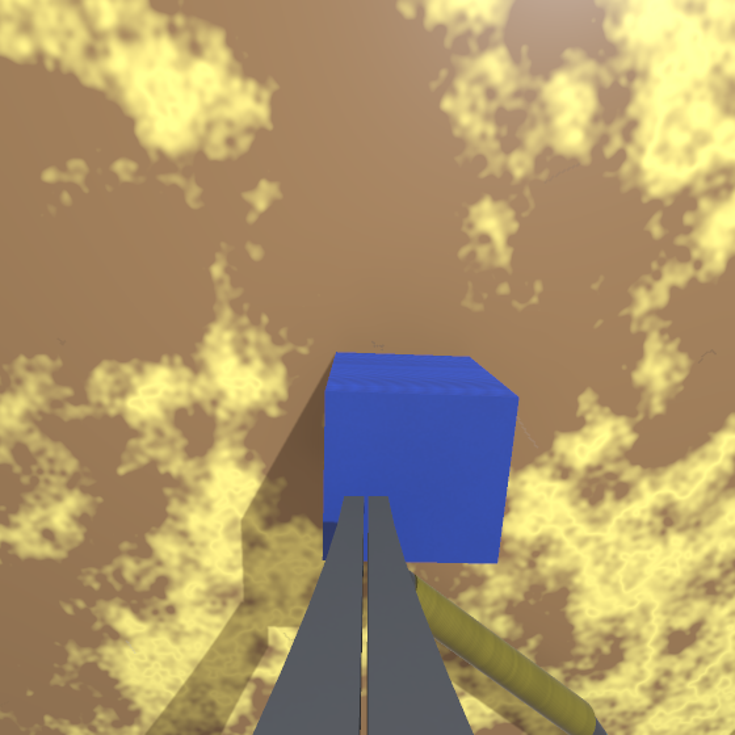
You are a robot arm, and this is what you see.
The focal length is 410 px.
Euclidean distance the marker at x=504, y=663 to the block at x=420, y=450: 9.9 cm
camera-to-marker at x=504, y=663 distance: 13.5 cm
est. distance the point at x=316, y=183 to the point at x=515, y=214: 5.4 cm
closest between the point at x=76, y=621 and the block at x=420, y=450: The block at x=420, y=450
